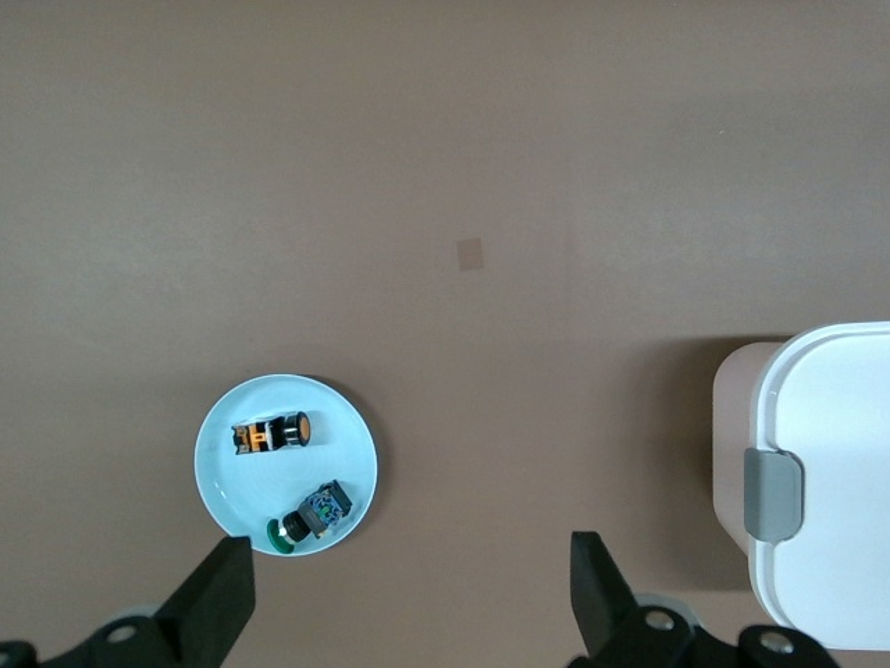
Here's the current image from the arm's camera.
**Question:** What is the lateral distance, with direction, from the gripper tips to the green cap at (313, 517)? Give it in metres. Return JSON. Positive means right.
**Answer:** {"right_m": -0.123}

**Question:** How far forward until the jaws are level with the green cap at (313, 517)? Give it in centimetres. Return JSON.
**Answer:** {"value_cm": 34.8}

